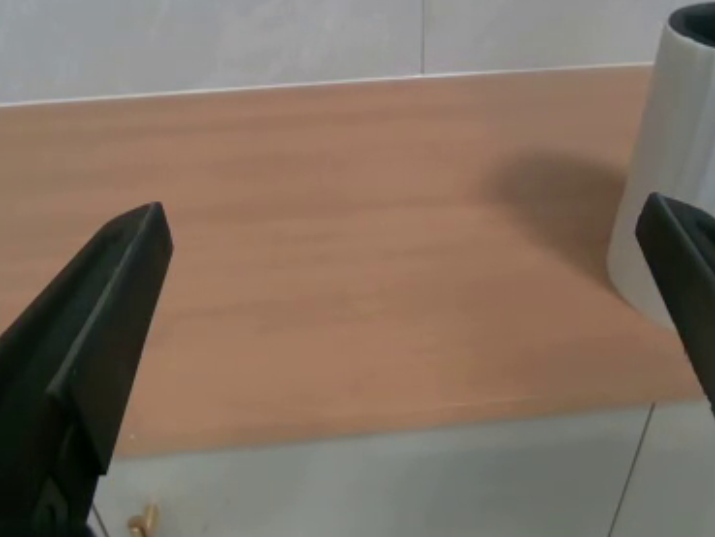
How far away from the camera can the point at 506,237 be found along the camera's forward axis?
533mm

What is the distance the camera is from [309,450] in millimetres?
389

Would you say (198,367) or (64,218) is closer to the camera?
(198,367)

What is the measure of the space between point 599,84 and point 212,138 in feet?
1.636

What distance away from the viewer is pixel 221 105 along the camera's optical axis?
0.777 meters

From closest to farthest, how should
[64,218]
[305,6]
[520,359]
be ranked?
[520,359] < [64,218] < [305,6]

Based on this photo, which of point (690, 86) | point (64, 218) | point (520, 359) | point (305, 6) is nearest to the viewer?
point (690, 86)

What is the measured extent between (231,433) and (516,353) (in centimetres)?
19.2

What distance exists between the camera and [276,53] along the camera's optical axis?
0.813m

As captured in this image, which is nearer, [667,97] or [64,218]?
[667,97]

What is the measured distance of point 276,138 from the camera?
0.697 metres

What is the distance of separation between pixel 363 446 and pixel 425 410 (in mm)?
44

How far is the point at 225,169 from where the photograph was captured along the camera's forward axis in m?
0.643

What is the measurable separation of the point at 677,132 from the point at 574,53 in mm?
537

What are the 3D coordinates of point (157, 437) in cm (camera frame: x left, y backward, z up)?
(12.0, -38.2, -10.1)

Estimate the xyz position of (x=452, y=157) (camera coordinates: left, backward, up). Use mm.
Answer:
(-98, -648, 114)

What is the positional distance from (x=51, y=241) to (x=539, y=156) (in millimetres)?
475

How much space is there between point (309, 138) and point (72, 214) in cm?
25.5

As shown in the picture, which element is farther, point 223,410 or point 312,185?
point 312,185

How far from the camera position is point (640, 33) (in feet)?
2.790

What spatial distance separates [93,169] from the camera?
0.652 metres

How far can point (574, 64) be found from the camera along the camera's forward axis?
0.864 meters

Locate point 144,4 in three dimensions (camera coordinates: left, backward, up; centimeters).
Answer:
(26.0, -76.0, 32.2)
